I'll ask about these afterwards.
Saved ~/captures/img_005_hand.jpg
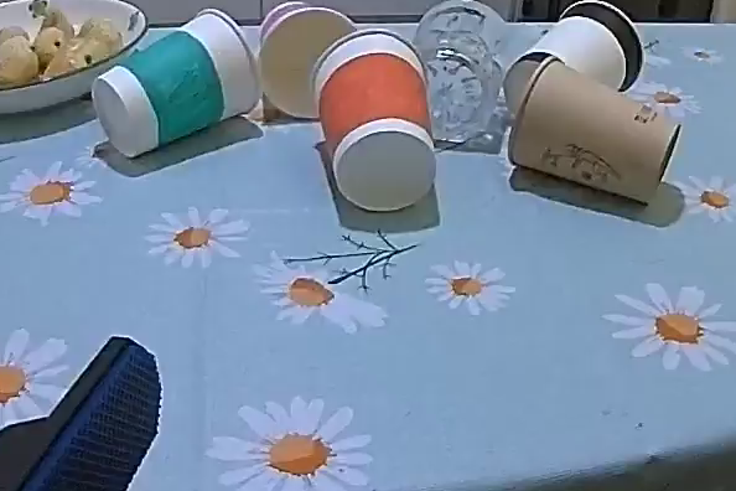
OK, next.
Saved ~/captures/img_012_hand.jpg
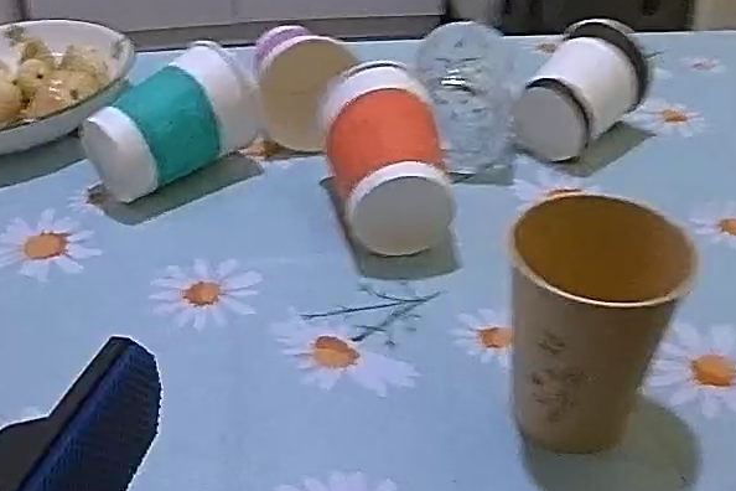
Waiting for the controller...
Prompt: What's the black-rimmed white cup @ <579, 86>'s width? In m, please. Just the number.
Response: 0.062

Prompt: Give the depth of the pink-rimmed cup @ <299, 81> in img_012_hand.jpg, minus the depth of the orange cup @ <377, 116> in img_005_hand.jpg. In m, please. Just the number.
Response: 0.070

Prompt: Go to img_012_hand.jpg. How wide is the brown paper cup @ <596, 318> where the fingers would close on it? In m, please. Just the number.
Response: 0.056

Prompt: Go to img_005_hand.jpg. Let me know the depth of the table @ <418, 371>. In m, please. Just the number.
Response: 0.309

